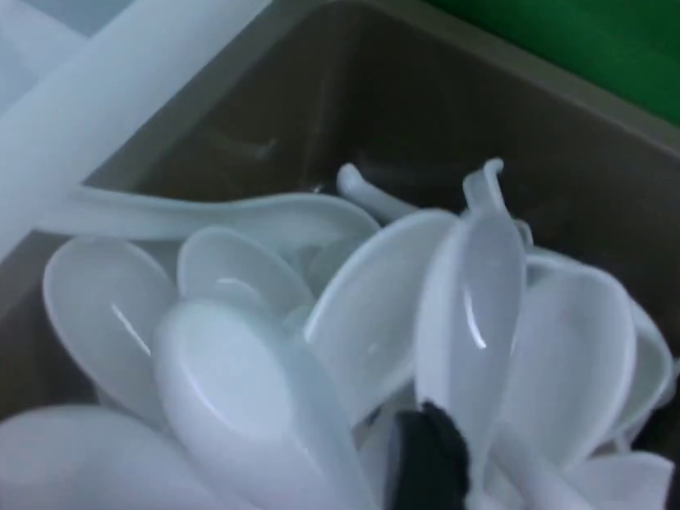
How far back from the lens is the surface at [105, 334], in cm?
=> About 21.6 cm from the camera.
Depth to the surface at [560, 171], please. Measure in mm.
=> That's 320 mm.
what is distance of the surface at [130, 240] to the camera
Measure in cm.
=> I'd say 23.3 cm.
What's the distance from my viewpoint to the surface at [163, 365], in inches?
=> Its depth is about 7.3 in.
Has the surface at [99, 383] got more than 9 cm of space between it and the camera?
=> Yes
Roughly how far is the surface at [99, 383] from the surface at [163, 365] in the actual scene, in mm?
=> Close to 32 mm.
